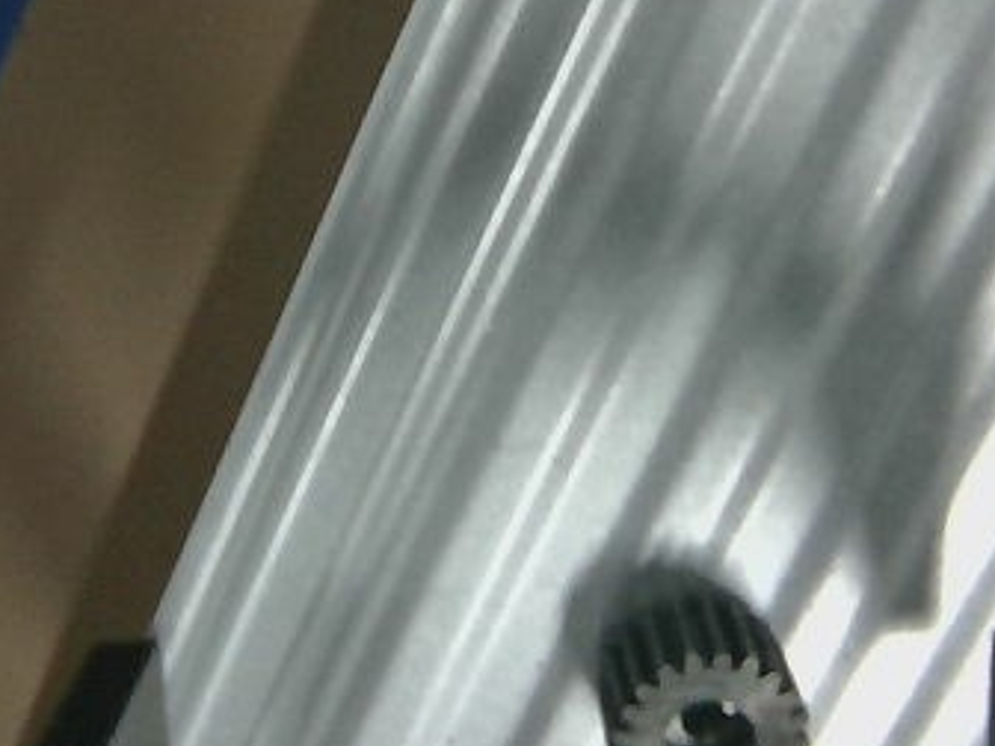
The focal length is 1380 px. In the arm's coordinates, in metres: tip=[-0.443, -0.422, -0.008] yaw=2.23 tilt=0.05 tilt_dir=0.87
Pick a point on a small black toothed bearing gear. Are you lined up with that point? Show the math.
Small black toothed bearing gear: pixel (703, 706)
Spot straight below the gripper: (568, 666)
Offset right in the image ≈ 0.015 m
Offset up in the image ≈ -0.003 m
Image right, in the arm's axes = (cos(yaw), sin(yaw)) = (cos(2.23), sin(2.23)) = (-0.612, 0.790)
Image up, in the arm's axes = (-sin(yaw), cos(yaw)) = (-0.790, -0.612)
Move = offset right * image right + offset up * image up = 0.015 * (-0.612, 0.790) + (-0.003) * (-0.790, -0.612) = (-0.007, 0.014) m
Target = tip + move = (-0.443, -0.422) + (-0.007, 0.014) = (-0.450, -0.408) m
Length of the move = sqrt((-0.007)^2 + 0.014^2) = 0.016 m
Lined up (within 0.02 m)? 0.016 < 0.02, so yes
